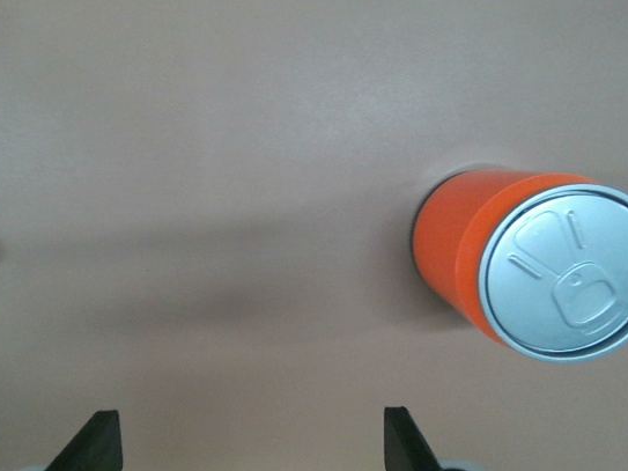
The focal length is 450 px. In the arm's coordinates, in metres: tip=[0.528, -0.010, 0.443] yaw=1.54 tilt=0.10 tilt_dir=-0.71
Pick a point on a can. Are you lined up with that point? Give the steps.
Can: at (538, 256)
Going straight down, the gripper lands at: (291, 232)
Offset right in the image ≈ 0.226 m
Offset up in the image ≈ 0.009 m, ignoring height (the point only appears below the landing spot because of the viewpoint)
Image right, in the arm's axes = (cos(yaw), sin(yaw)) = (cos(1.54), sin(1.54)) = (0.031, 1.000)
Image up, in the arm's axes = (-sin(yaw), cos(yaw)) = (-1.000, 0.031)
Move = offset right * image right + offset up * image up = 0.226 * (0.031, 1.000) + 0.009 * (-1.000, 0.031) = (-0.002, 0.226) m
New position = tip + move = (0.528, -0.010) + (-0.002, 0.226) = (0.526, 0.216) m
Distance to move = sqrt((-0.002)^2 + 0.226^2) = 0.226 m
Lined up (within 0.02 m)? 0.226 >= 0.02, so no
